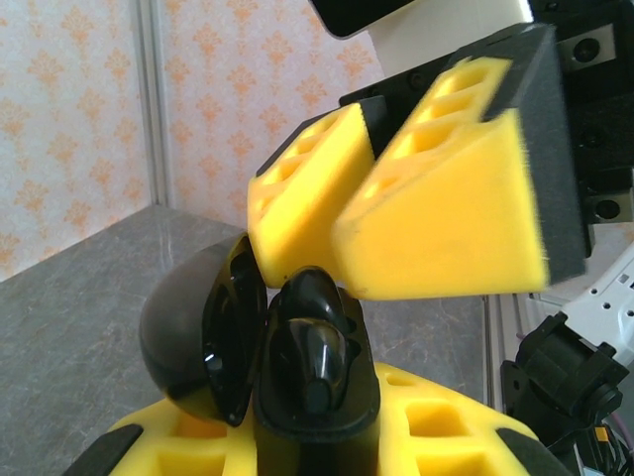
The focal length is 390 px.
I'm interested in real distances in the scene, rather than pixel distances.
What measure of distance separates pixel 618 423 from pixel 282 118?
2.216ft

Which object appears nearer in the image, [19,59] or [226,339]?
[226,339]

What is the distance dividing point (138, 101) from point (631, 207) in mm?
849

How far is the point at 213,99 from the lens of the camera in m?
0.766

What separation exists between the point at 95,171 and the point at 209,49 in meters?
0.314

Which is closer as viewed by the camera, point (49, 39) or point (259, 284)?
point (259, 284)

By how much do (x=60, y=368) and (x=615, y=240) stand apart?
0.820m

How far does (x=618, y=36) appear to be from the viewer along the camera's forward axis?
0.101 m

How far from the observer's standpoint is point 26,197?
0.620 meters

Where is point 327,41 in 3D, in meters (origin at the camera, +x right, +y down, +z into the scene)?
(0.025, -0.330, 0.647)

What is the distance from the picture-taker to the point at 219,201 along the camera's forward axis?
869mm

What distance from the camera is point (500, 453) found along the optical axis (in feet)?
0.179

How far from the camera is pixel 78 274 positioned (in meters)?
0.621

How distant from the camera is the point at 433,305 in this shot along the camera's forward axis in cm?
64.4

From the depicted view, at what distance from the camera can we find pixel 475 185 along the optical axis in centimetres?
6.5

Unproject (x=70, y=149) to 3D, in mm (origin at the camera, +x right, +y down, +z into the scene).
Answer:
(-420, -156, 672)

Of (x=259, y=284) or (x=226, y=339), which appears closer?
(x=226, y=339)

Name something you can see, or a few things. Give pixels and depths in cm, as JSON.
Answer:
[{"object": "open black case", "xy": [308, 368], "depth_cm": 5.7}]
